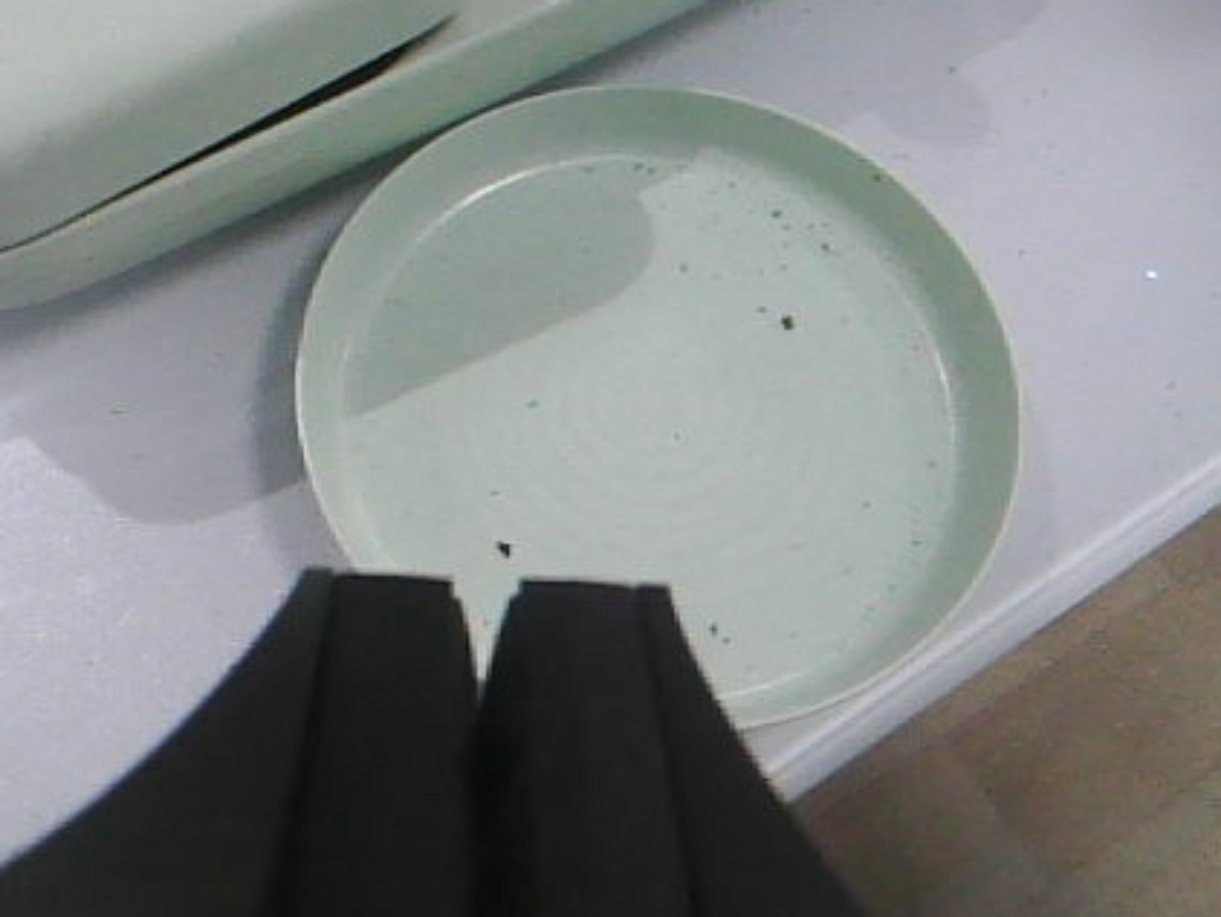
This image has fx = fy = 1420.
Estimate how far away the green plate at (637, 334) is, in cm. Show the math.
Physical size ≈ 18.4 cm
Opposite edges: (316, 289), (1011, 490)
Apparent size = √((1011 − 316)² + (490 − 289)²) = 723 px
Distance from the camera = focal length × physical size ÷ apparent size = 1420 × 18.4 ÷ 723 = 36.1 cm
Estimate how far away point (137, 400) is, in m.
0.380
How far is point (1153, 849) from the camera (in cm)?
106.5
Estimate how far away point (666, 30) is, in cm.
44.2
